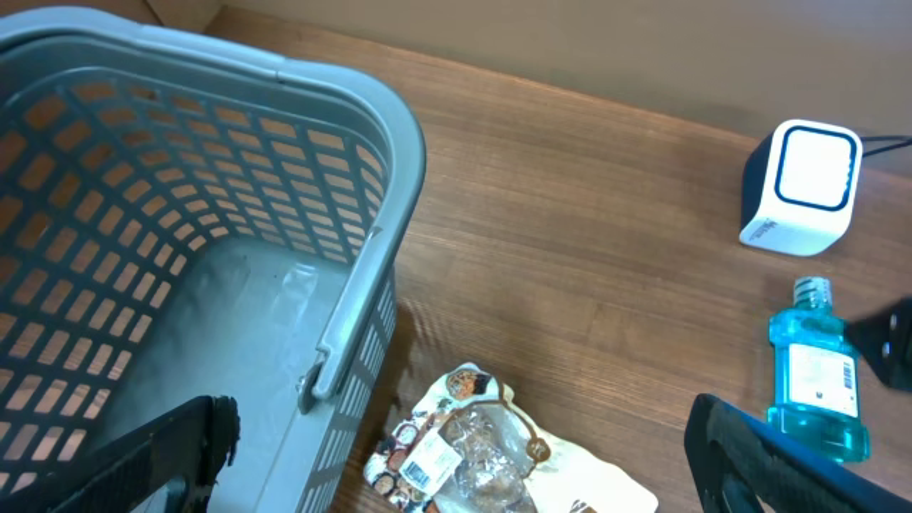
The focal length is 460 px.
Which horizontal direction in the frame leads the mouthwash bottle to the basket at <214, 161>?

left

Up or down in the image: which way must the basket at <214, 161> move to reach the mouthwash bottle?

down

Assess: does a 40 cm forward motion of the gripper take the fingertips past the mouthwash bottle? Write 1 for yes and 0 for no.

1

